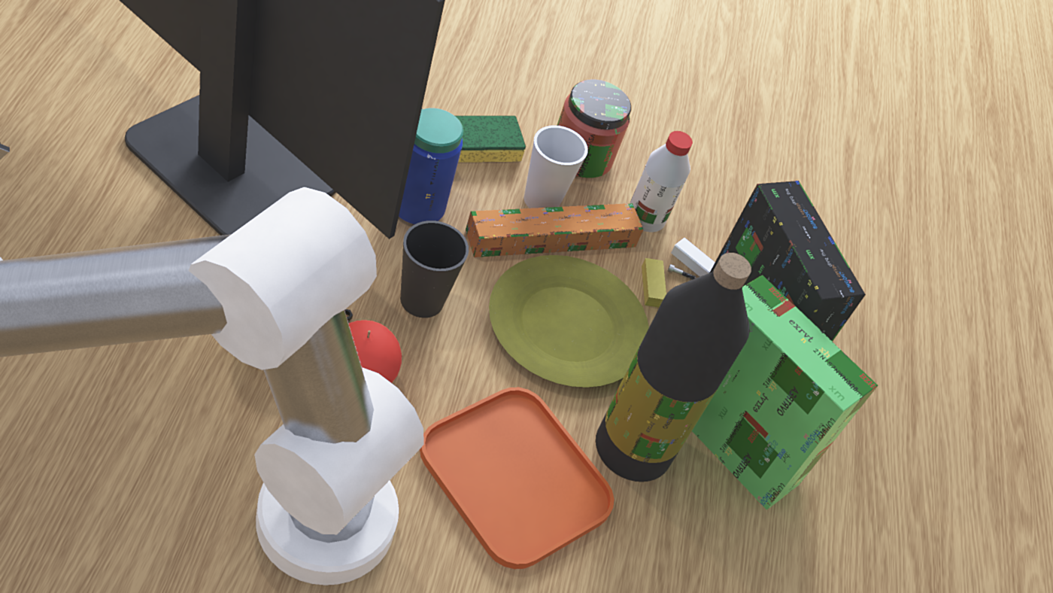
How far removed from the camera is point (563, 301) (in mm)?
1407

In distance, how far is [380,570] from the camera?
1.15 m

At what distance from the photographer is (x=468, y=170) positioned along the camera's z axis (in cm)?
151.4

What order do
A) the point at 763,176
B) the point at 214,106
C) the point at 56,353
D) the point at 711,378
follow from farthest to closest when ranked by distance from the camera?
the point at 763,176
the point at 214,106
the point at 56,353
the point at 711,378

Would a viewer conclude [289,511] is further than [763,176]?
No

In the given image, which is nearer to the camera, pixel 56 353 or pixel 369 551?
pixel 369 551

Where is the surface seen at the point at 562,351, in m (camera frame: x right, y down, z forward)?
(0.041, 0.063, 1.359)

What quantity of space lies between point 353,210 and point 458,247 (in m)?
0.18

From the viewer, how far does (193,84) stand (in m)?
1.50

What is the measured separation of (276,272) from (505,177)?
663 mm

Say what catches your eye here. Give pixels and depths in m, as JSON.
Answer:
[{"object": "box", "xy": [553, 229], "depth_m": 1.433}, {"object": "tray", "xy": [516, 477], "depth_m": 1.241}]

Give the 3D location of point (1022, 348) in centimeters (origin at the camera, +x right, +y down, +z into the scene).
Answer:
(64.3, 6.7, 154.1)

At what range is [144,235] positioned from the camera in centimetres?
133.3

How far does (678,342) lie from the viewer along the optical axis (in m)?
1.10

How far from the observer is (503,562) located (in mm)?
1173

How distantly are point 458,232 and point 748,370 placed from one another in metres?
0.35

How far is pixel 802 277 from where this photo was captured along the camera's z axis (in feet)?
4.04

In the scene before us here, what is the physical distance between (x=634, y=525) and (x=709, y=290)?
29.6 cm
